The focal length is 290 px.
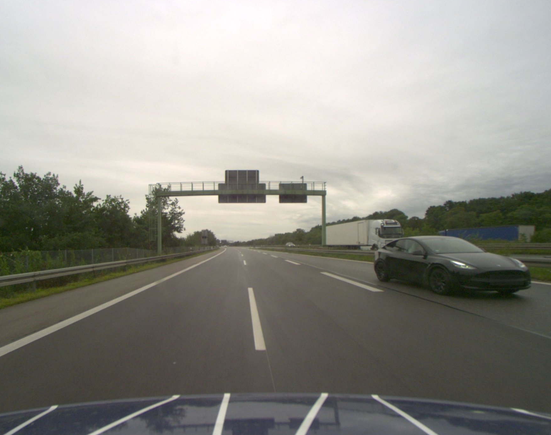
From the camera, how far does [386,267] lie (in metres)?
11.0

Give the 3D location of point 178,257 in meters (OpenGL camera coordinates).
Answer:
(-11.45, -4.63, -31.94)

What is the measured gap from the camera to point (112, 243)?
104ft

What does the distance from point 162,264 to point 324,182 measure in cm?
2023

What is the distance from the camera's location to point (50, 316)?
6.27 m

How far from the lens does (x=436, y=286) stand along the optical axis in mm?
10246

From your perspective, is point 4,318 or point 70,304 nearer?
point 4,318

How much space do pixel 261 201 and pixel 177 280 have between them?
22.0 metres

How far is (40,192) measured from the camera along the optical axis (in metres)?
22.5

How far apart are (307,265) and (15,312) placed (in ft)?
53.4

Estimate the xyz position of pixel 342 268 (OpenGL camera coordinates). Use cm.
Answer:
(377, -301, -1751)

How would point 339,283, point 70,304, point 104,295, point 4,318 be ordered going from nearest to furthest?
point 4,318 → point 70,304 → point 104,295 → point 339,283

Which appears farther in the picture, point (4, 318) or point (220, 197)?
point (220, 197)

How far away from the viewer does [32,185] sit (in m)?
21.4

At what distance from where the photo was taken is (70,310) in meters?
6.90

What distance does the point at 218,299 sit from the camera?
8382 millimetres

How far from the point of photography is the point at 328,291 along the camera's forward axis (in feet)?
31.3

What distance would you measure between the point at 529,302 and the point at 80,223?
29.2 m

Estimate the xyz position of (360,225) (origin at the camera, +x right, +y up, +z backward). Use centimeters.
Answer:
(1011, -115, -3777)

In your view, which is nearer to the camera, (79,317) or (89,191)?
(79,317)

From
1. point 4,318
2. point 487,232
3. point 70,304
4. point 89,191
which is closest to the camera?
point 4,318

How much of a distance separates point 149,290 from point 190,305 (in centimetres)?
346

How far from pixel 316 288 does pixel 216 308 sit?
4.28 m
